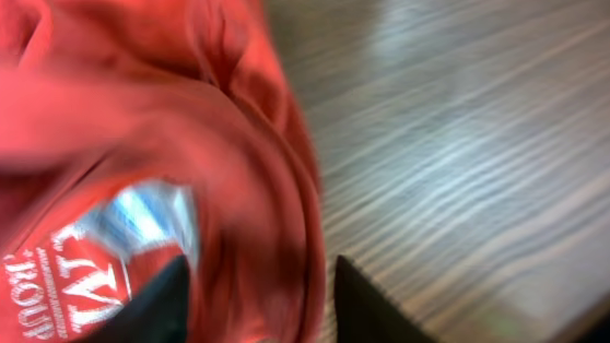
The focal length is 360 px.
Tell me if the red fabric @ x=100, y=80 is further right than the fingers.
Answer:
No.
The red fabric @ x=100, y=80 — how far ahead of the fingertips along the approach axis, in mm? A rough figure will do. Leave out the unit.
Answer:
81
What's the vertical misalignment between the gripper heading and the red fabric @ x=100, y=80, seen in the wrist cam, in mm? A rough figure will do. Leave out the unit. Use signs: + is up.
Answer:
+31
